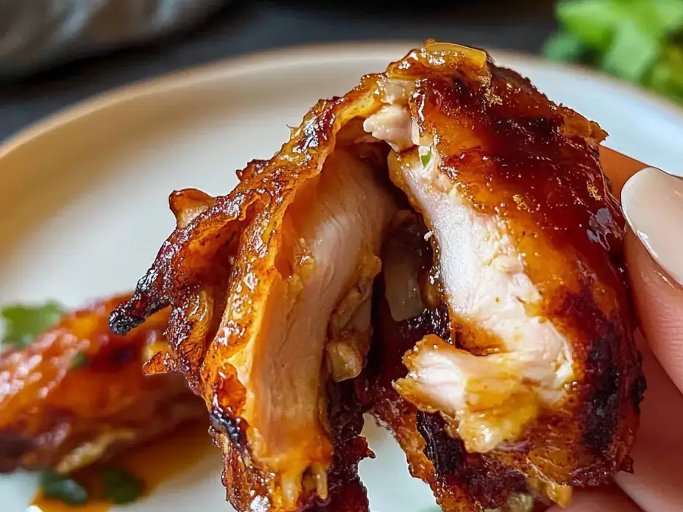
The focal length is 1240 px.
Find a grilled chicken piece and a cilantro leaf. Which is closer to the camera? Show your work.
Grilled chicken piece: at (439, 309), depth ≈ 17.8 cm
Cilantro leaf: at (62, 488), depth ≈ 23.6 cm
Depths: 17.8 < 23.6
Closer: grilled chicken piece
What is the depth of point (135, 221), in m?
0.285
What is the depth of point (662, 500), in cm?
22.1
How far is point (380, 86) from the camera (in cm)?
17.4
